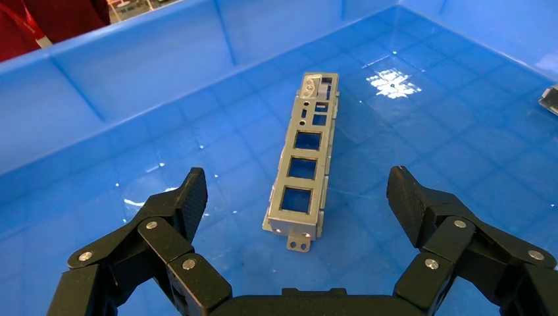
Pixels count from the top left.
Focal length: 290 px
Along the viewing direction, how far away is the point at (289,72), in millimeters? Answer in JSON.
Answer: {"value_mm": 267}
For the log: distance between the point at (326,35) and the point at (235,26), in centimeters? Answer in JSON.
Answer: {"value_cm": 9.9}
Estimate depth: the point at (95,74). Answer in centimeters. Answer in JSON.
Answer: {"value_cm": 22.0}
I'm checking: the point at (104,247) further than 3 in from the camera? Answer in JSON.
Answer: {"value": true}
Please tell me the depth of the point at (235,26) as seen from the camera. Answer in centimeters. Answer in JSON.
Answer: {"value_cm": 24.7}
